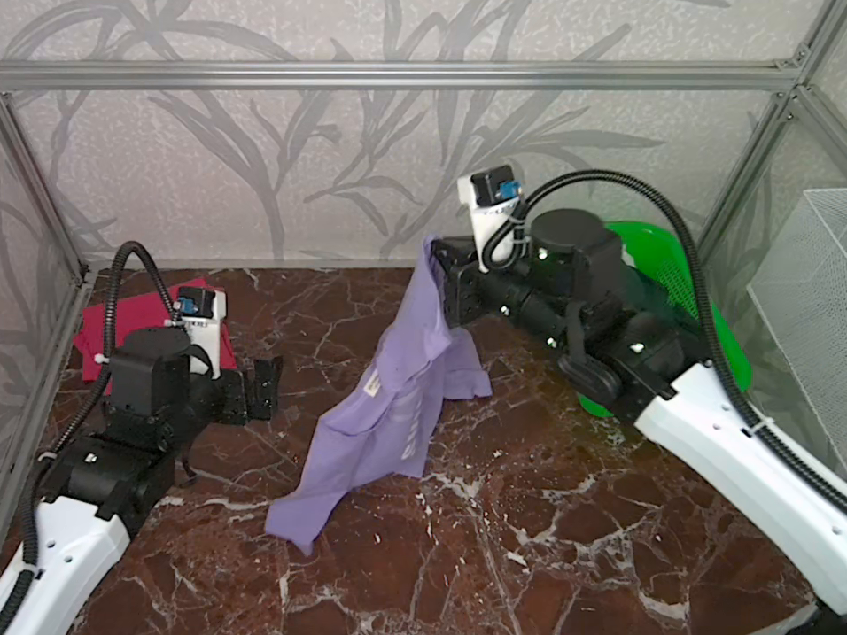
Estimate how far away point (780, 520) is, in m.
0.45
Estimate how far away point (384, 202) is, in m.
1.19
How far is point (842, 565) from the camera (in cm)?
42.1
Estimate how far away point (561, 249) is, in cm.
50.6
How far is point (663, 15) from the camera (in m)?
0.93
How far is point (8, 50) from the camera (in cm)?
95.7
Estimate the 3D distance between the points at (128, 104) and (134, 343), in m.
0.61
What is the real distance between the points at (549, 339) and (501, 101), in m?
0.60
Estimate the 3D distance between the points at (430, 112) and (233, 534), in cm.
71.0
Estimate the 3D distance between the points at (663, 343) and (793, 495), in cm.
13.5
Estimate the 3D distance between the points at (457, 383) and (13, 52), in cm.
83.6
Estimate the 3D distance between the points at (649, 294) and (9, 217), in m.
1.04
